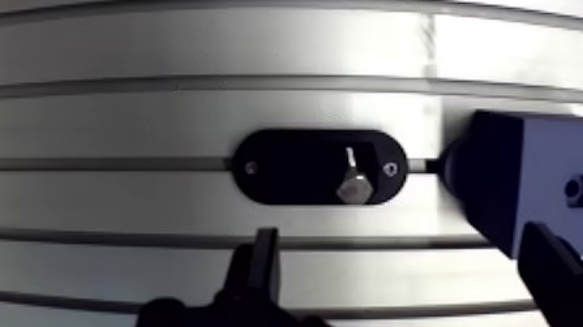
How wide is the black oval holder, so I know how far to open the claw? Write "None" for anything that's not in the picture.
~1.7 in

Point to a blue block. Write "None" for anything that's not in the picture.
(552,180)

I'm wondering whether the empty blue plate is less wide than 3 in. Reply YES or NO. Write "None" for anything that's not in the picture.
None

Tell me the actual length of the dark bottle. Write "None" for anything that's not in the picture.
None

